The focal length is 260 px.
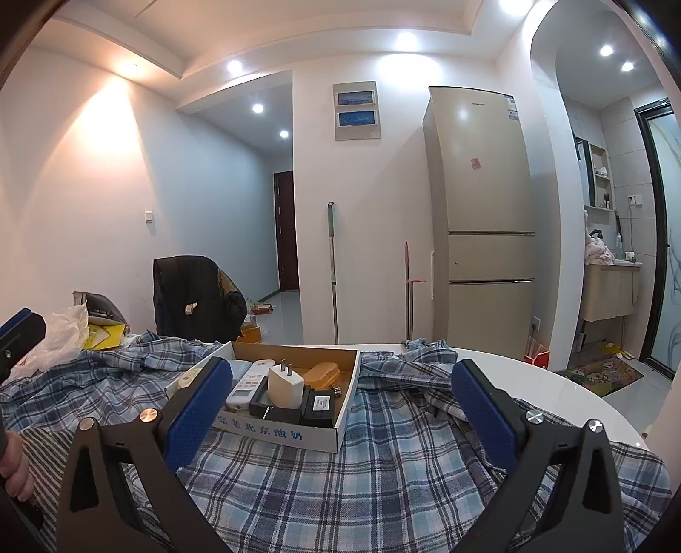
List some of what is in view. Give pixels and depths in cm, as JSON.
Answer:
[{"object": "blue plaid cloth", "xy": [384, 468], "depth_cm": 21.0}, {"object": "round white table", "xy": [553, 378], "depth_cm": 30.1}, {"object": "orange case", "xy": [324, 374], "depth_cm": 36.5}]

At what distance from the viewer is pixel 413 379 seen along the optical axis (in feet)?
1.020

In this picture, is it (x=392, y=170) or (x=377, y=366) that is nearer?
(x=377, y=366)

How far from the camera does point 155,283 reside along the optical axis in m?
1.414

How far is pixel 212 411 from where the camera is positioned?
3.30 inches

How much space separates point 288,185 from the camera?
4419 millimetres

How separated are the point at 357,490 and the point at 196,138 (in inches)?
124.64

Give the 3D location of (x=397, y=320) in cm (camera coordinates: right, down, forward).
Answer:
(41.0, 25.5, 179.9)

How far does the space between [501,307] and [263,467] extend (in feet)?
4.516

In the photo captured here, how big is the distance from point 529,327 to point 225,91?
2.993 metres

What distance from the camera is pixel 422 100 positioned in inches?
59.04

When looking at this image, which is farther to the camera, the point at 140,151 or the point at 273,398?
the point at 140,151

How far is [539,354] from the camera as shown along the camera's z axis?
1.222 m

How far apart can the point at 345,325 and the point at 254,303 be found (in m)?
2.084

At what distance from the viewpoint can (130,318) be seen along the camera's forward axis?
1.538 meters

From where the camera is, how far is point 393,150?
5.304 feet

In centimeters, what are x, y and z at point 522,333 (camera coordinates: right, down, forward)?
(105.2, 28.1, 121.4)

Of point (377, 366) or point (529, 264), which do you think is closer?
point (377, 366)
